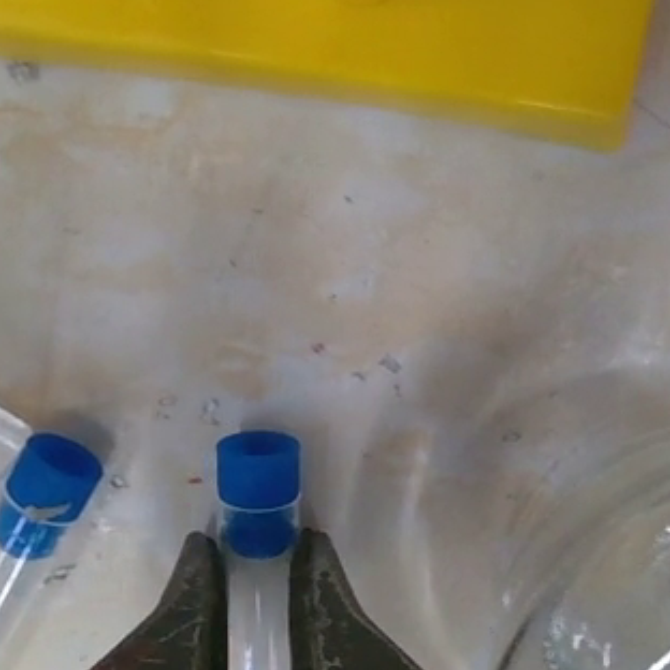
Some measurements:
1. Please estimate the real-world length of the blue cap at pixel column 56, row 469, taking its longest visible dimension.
2.0cm
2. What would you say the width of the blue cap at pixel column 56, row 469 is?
1.2cm
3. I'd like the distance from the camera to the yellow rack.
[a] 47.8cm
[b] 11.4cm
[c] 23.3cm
[b] 11.4cm
